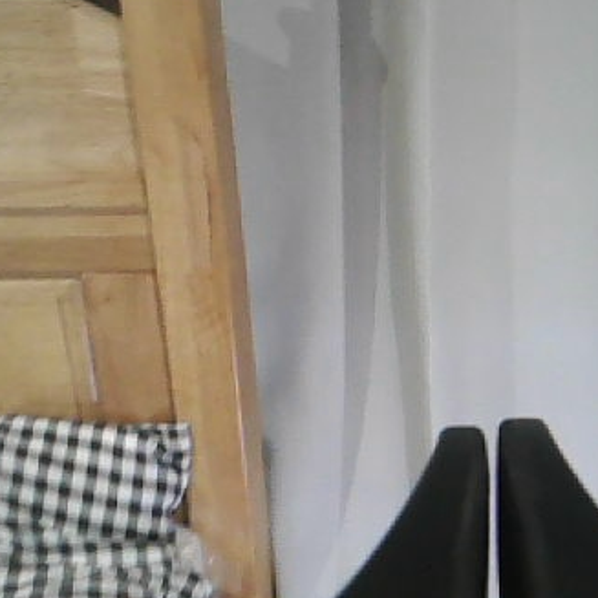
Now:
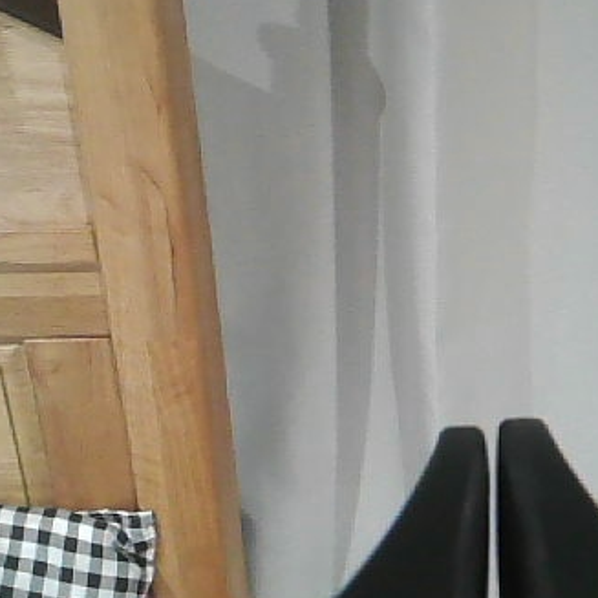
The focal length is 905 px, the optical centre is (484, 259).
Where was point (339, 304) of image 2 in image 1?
[346, 254]
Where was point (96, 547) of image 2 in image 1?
[139, 456]
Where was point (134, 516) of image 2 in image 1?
[172, 430]
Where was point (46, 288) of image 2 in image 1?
[101, 229]
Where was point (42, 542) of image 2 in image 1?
[94, 450]
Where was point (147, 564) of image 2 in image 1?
[182, 471]
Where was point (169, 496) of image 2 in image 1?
[202, 411]
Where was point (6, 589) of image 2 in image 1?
[64, 489]
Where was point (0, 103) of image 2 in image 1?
[66, 70]
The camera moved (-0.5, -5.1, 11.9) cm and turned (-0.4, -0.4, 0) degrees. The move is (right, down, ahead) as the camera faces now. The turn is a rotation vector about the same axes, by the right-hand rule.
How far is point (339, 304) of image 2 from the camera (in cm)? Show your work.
Match in image 1: (346, 254)
Lens distortion: small
Corrected for the turn = (346, 254) rotated by (0.4, 0.4, 0) degrees = (352, 248)
Parallax in y = 248 - 304 = -56 px
Pixels from centre = 248 - 259 = -11 px
Depth = (focal length * move down - pixels from centre * move ahead) / parallax = (905 * (-5.1) - (-11) * 11.9) / (-56) = (-4615.5 - (-130.9)) / (-56) = -4484.6 / (-56) = 80.1 cm
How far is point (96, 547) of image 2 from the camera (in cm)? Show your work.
Match in image 1: (139, 456)
Lens distortion: small
Corrected for the turn = (139, 456) rotated by (0.4, 0.4, 0) degrees = (147, 449)
Parallax in y = 449 - 547 = -98 px
Pixels from centre = 449 - 259 = 190 px
Depth = (focal length * move down - pixels from centre * move ahead) / parallax = (905 * (-5.1) - 190 * 11.9) / (-98) = (-4615.5 - 2261) / (-98) = -6876.5 / (-98) = 70.2 cm
